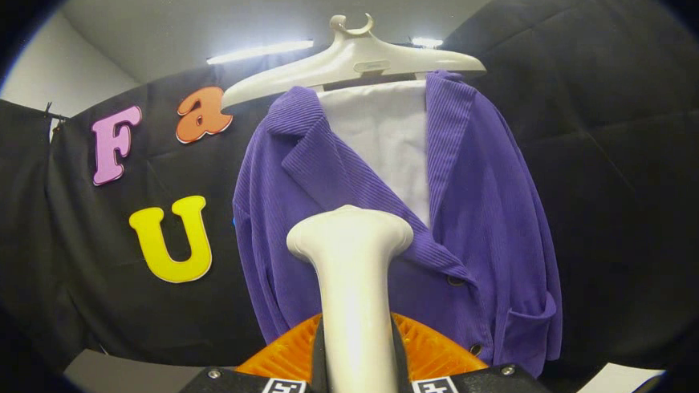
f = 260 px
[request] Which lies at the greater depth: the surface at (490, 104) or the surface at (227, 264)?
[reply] The surface at (227, 264)
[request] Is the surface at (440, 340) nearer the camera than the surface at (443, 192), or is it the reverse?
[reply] The surface at (440, 340)
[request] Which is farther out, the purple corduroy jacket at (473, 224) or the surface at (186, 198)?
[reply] The surface at (186, 198)
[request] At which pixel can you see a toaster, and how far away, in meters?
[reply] Not in view
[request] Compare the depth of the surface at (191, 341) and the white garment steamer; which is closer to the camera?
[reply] The white garment steamer
